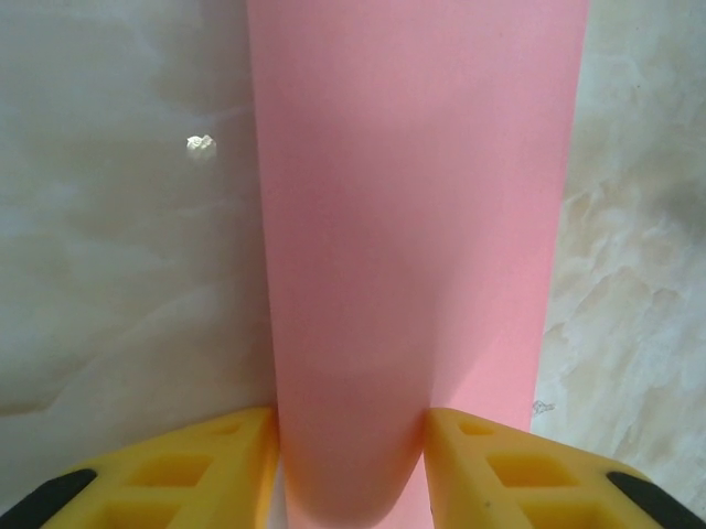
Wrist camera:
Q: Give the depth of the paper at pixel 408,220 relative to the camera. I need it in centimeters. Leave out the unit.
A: 8.4
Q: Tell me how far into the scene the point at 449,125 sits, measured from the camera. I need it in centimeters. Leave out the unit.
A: 8.4
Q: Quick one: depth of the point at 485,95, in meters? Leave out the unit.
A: 0.088
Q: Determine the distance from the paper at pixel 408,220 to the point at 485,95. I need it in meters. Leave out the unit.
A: 0.031
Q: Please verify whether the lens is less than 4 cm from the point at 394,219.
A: no
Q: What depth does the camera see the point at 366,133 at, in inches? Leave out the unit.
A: 2.9
